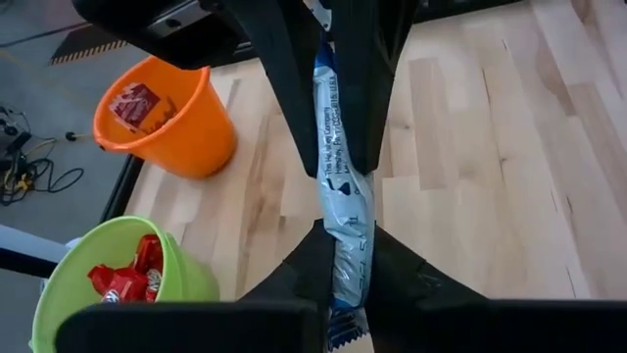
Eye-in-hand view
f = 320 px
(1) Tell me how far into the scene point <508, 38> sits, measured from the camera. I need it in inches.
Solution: It's about 17.2 in away.
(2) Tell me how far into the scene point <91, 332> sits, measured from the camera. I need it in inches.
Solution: It's about 1.4 in away.
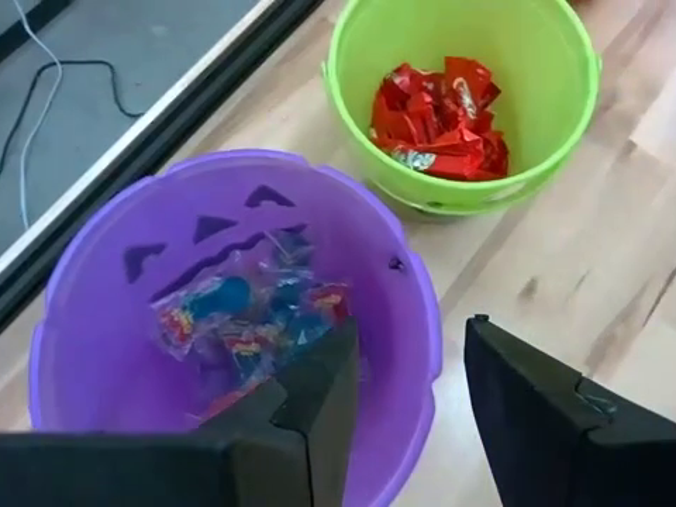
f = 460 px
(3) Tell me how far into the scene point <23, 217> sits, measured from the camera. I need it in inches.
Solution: It's about 49.2 in away.
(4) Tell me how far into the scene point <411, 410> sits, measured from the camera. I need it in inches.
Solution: It's about 7.9 in away.
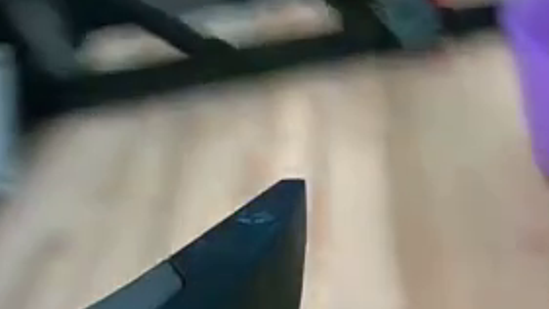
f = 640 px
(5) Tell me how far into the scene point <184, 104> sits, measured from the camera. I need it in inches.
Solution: It's about 26.6 in away.
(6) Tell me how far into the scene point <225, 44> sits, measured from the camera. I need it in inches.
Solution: It's about 27.1 in away.
